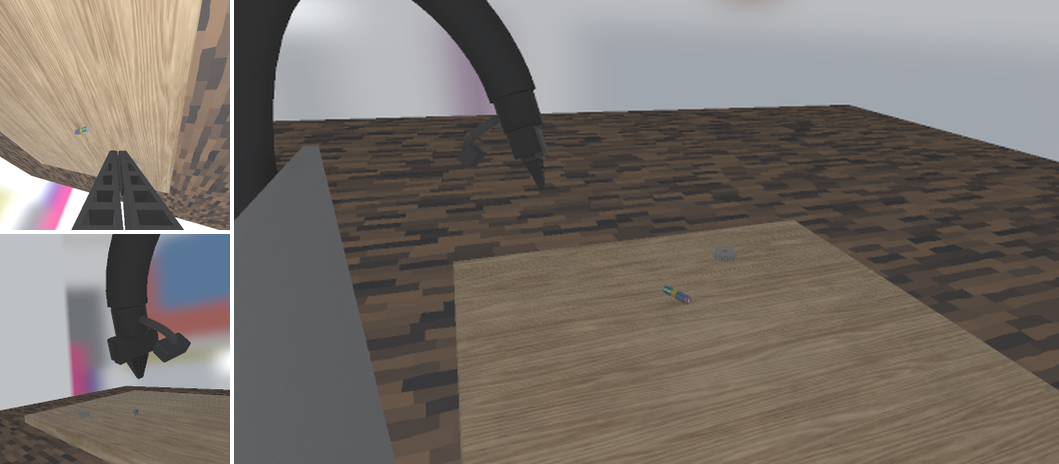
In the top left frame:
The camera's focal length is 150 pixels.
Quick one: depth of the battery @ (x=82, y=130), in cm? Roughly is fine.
I'd say 37 cm.
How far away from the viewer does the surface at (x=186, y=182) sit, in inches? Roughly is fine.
Maybe 79 in.
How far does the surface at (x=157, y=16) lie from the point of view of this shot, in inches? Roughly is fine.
Around 6 in.
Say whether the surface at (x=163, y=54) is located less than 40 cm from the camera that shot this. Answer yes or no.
Yes.
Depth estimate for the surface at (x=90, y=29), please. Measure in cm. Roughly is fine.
Depth: 19 cm.
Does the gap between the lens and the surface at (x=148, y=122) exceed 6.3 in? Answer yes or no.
Yes.
